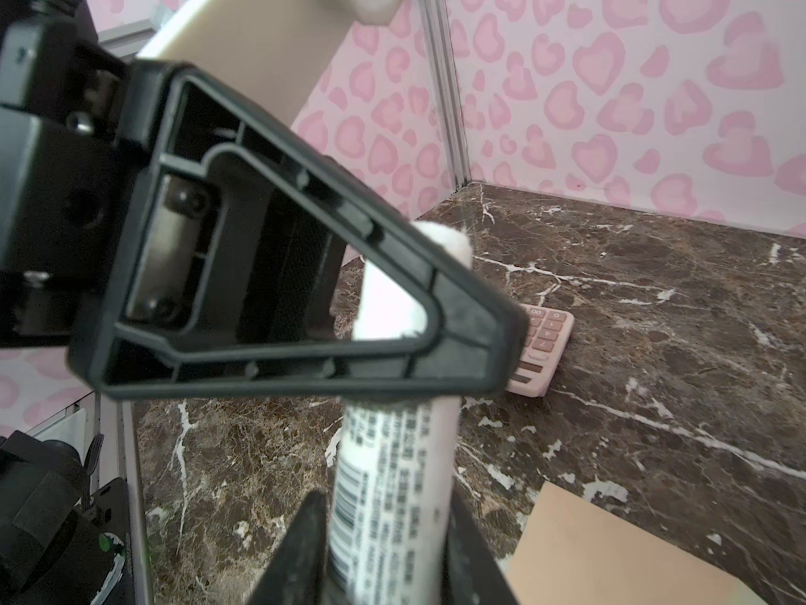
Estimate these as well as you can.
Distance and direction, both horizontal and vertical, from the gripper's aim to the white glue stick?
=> 0.2 in right and 0.8 in up.
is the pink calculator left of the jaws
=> No.
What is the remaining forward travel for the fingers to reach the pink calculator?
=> 10.8 in forward.
